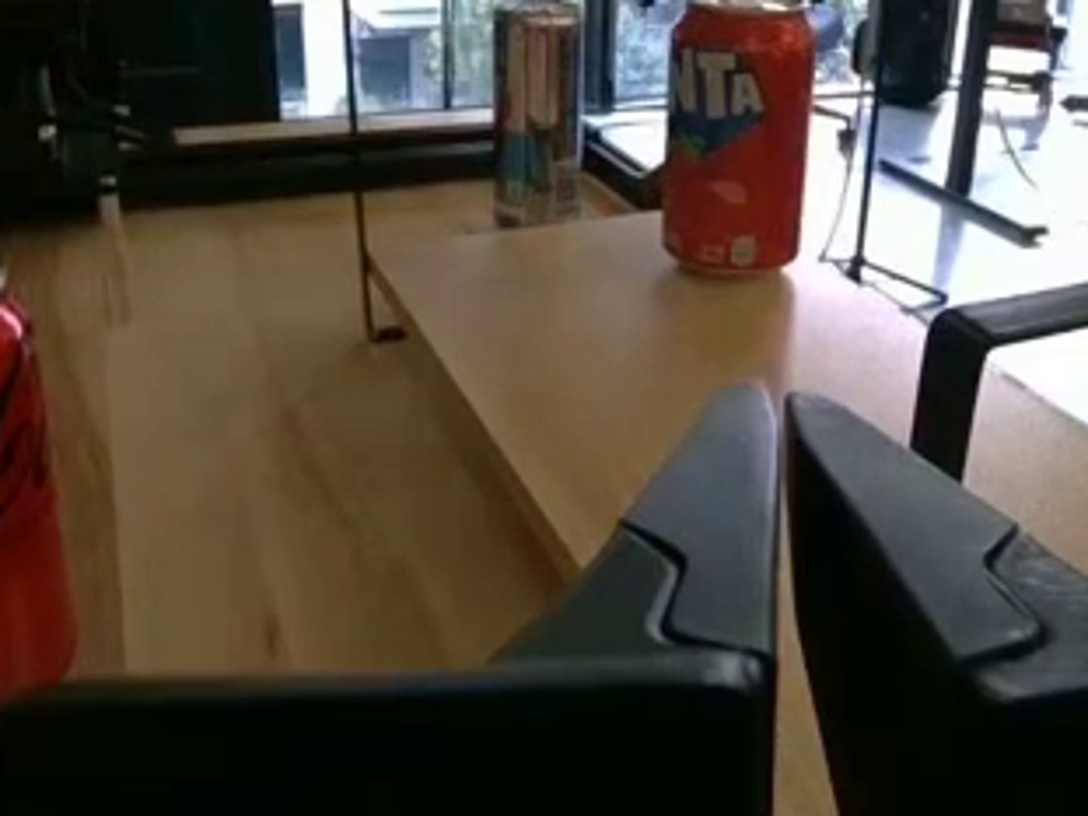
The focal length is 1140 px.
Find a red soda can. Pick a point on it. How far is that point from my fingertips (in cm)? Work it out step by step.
Where the fingertips would meet: at (806, 435), depth ≈ 10.9 cm
Red soda can: at (739, 54), depth ≈ 48.3 cm
Ahead = object depth − fingertip depth = 48.3 − 10.9 = 37.4 cm
Right of the fingertips ≈ 0.8 cm
Down from the fingertips ≈ -9.8 cm
Straight-line distance = √(ahead² + right² + down²) = √(37.4² + 0.8² + (-9.8)²) = 38.7 cm
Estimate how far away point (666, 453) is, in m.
0.387
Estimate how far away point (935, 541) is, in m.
0.072
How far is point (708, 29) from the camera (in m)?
0.487
